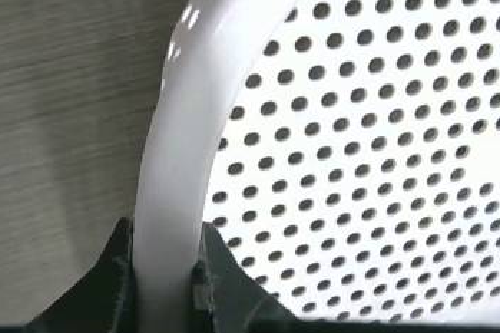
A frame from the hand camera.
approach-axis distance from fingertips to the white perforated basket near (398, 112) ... 5.5 cm
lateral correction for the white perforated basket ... 7.9 cm right
